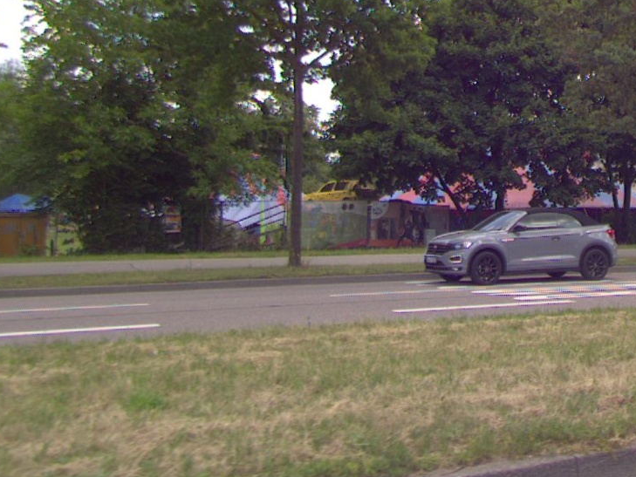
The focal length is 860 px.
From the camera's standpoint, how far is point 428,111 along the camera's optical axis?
33.2 metres

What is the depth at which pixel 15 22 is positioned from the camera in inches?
1260

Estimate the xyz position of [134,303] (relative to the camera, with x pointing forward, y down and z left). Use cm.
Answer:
(1337, 88, 251)

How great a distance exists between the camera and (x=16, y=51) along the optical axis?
3311 cm

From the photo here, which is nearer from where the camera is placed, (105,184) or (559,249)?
(559,249)

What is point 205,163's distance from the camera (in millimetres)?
28478

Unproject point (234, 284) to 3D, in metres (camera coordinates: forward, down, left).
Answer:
(16.70, 0.80, 1.44)

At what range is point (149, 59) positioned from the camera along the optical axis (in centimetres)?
3233

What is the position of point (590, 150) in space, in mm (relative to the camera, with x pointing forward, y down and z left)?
(32282, -3299, -10519)

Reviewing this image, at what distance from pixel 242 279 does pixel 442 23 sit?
1919cm

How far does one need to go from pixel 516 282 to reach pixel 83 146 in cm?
1600

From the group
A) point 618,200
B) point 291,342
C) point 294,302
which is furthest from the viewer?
point 618,200

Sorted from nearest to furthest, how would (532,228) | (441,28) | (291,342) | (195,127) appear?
(291,342) < (532,228) < (195,127) < (441,28)

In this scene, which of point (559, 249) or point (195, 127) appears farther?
point (195, 127)

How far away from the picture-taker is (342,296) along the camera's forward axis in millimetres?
13506

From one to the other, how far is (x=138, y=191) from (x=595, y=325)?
81.0ft

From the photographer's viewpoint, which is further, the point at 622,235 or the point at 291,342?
the point at 622,235

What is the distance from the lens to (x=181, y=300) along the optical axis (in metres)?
13.9

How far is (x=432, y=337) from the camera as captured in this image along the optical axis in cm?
737

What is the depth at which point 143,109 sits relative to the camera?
2677 centimetres

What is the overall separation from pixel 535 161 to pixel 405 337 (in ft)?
81.4

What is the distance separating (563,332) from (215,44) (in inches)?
518

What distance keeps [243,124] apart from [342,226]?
726 cm
